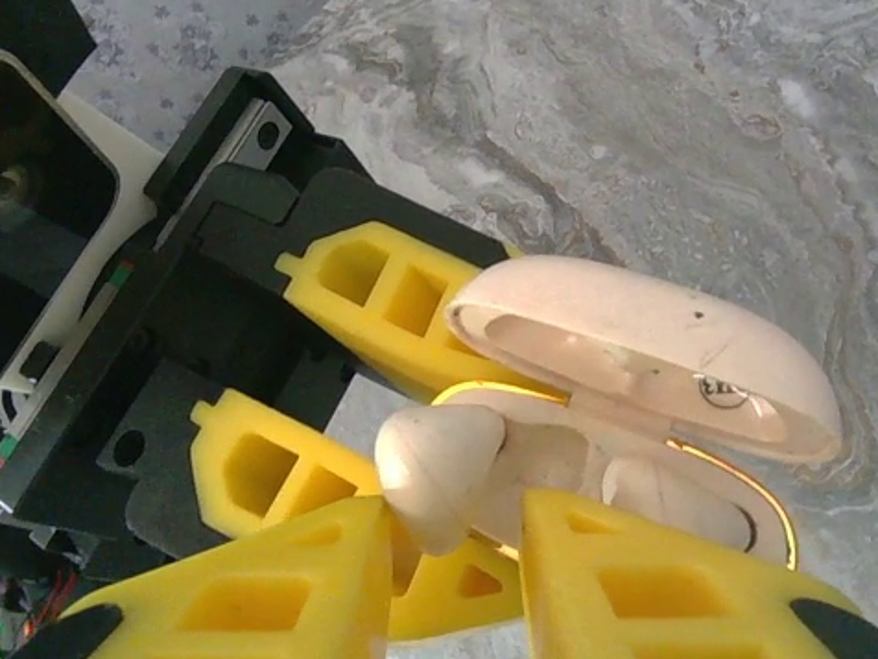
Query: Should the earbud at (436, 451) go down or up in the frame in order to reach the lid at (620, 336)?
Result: Up
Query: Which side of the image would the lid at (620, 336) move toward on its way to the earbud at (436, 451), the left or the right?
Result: Left
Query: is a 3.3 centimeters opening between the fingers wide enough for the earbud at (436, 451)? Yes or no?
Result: Yes
